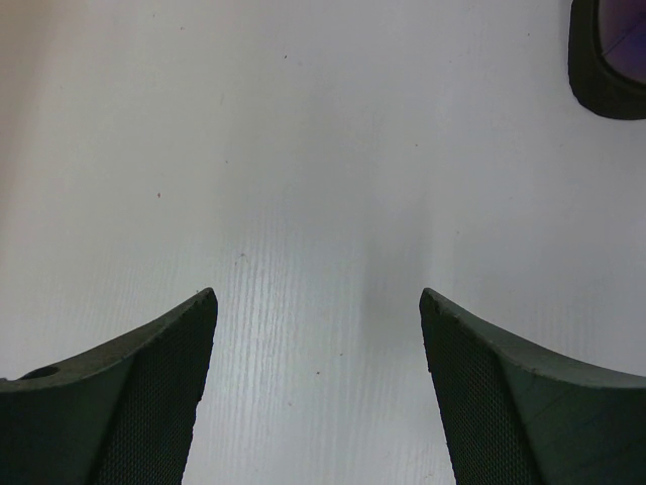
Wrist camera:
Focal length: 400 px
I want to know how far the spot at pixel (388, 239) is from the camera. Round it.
27 centimetres or so.

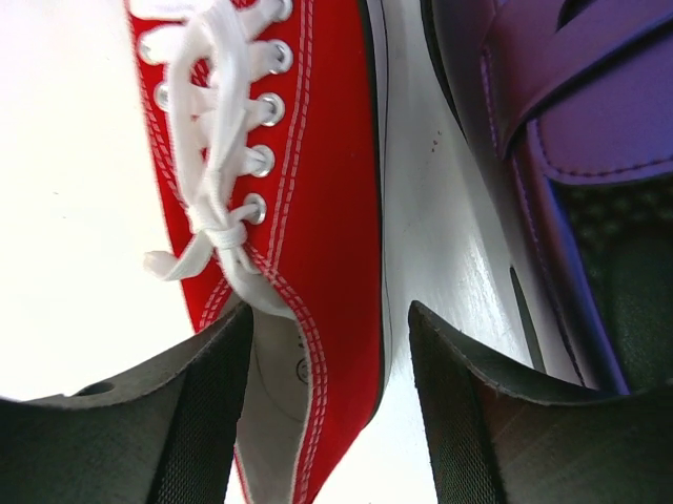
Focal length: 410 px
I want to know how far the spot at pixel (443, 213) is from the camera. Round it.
17 centimetres or so.

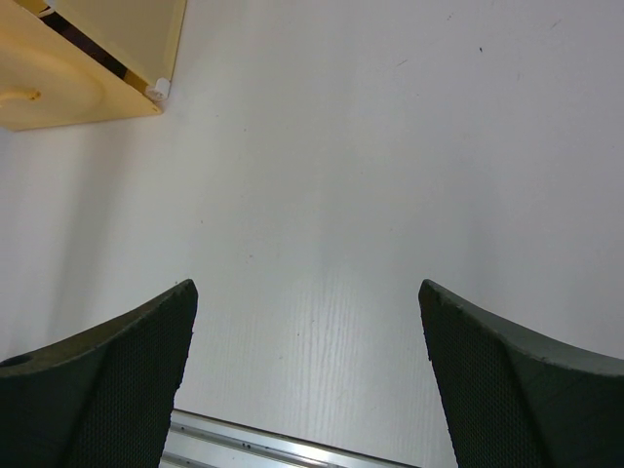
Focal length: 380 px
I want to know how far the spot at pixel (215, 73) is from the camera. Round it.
49 centimetres or so.

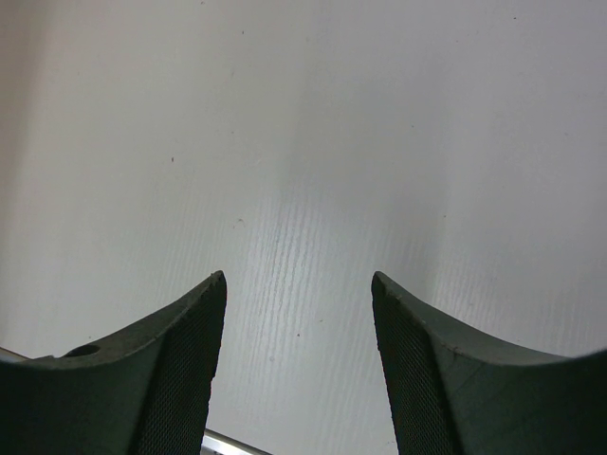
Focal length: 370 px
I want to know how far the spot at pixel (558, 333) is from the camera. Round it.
23 centimetres or so.

